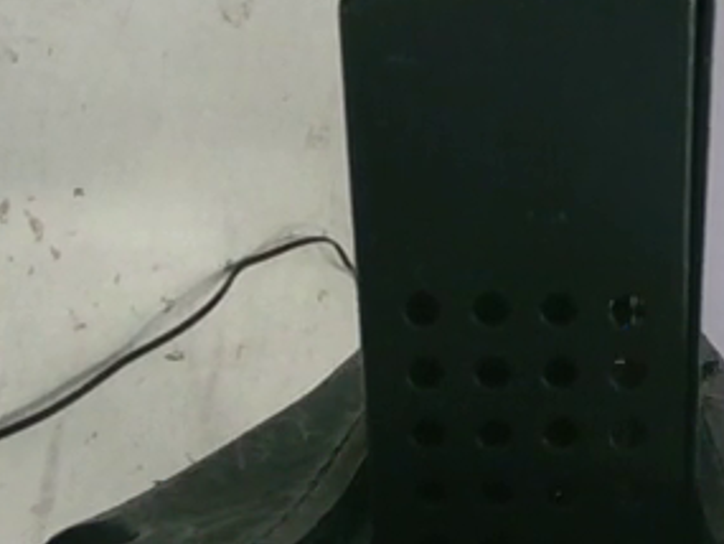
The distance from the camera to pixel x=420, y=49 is 2.9 inches.
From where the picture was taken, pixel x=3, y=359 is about 15.9 inches away.
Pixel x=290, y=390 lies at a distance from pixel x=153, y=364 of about 4.0 inches.
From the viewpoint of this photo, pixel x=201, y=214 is 18.6 inches away.
